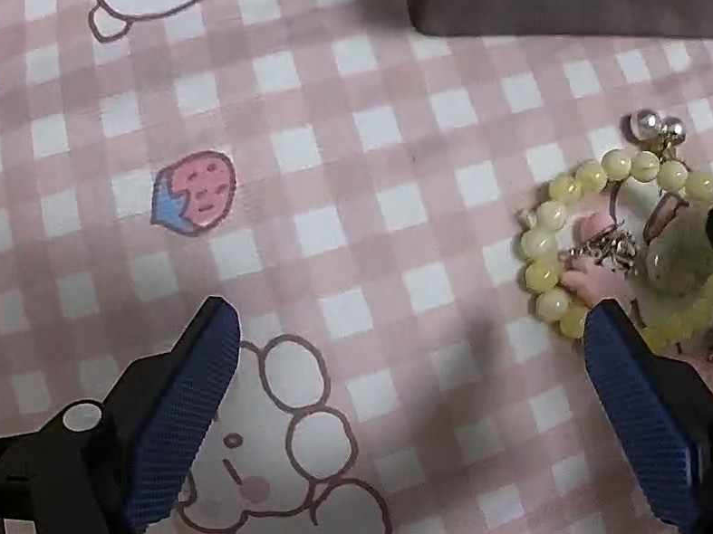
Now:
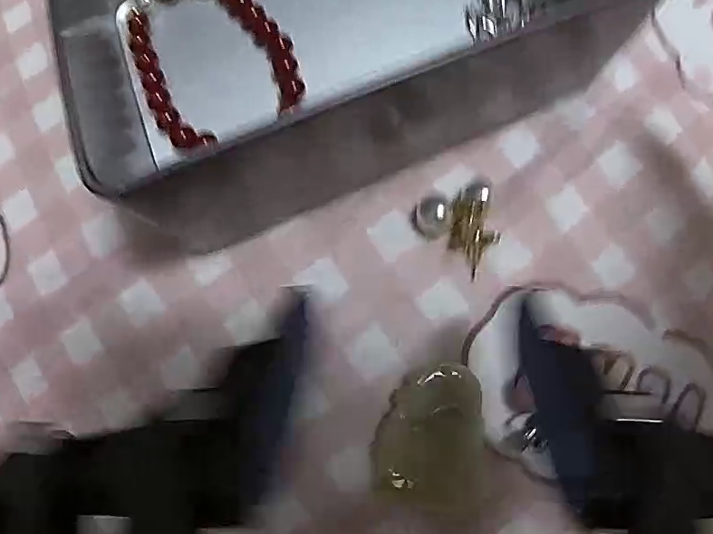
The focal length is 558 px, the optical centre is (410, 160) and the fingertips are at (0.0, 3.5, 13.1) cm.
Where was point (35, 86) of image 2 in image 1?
out of view
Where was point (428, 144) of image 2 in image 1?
[621, 23]
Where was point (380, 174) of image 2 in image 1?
[580, 30]
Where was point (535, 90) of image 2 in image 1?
[695, 23]
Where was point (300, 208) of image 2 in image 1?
[514, 30]
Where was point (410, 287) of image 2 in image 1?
[587, 122]
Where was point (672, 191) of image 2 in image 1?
out of view
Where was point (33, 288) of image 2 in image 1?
[237, 13]
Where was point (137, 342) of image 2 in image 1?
[337, 89]
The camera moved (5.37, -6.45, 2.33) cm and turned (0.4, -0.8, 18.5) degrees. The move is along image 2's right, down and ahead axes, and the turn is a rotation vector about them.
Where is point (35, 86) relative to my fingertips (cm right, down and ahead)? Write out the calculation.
Same point in image 1: out of view, so can't triangulate
Depth by eye ≈ 15.8 cm
Right of the camera ≈ -12.8 cm
Down from the camera ≈ -2.5 cm
Offset = (right, down, depth) − fingertips = (-12.8, -2.5, 15.8) − (0.0, 3.5, 13.1) = (-12.8, -6.0, 2.7) cm
Would the fingertips close on that exact spot? no
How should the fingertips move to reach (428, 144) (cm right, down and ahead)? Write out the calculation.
Same point in image 1: (621, 23)
Lens distortion: too large to triangulate
Depth by eye ≈ 15.0 cm
Right of the camera = (x − centre x) × depth / focal length = (428 − 410) × 15.0 / 558 = 0.5 cm
Down from the camera = (y − centre y) × depth / focal length = (144 − 160) × 15.0 / 558 = -0.4 cm
Offset = (right, down, depth) − fingertips = (0.5, -0.4, 15.0) − (0.0, 3.5, 13.1) = (0.5, -3.9, 1.9) cm
Would the fingertips close on that exact spot? no
